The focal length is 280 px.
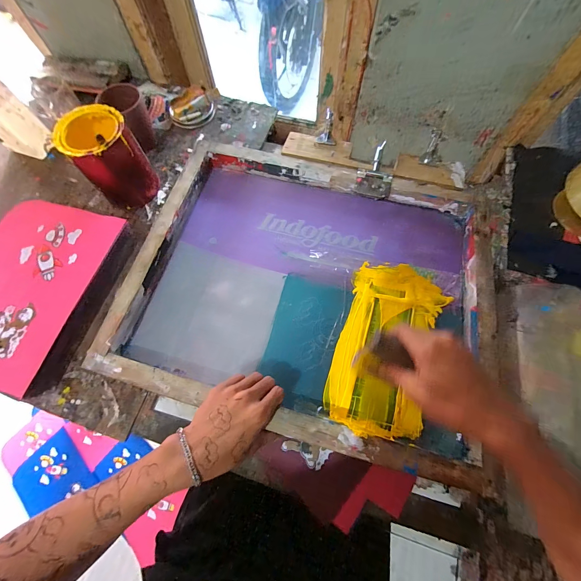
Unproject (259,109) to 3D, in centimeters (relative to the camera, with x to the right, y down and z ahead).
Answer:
(-6.9, -40.7, 64.1)

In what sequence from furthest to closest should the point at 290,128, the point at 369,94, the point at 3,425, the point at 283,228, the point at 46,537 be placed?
the point at 3,425
the point at 290,128
the point at 369,94
the point at 283,228
the point at 46,537

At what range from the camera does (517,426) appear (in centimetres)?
24.1

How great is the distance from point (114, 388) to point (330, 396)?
33.6 centimetres

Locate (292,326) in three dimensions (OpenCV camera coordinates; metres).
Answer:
(0.002, 0.056, 0.444)

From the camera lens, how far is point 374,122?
62.4 centimetres

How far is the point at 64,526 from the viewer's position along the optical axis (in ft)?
0.86

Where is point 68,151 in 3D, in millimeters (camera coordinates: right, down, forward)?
(-343, -215, 440)

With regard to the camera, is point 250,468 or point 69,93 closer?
point 250,468

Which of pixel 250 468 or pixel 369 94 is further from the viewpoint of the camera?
pixel 369 94

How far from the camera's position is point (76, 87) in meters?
0.60

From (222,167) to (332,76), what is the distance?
322 mm

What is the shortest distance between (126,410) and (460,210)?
649 millimetres

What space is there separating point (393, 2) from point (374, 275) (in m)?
0.42

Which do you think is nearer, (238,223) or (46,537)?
(46,537)

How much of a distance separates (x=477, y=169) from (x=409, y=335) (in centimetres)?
55.5

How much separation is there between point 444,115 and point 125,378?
2.365 feet

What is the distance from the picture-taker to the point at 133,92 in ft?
1.72

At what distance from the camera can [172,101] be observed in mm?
620

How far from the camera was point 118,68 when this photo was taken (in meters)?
0.65

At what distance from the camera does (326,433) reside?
0.35 meters

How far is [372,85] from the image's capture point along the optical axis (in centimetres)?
55.3

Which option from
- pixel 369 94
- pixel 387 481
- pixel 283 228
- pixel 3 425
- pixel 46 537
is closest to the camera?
pixel 46 537
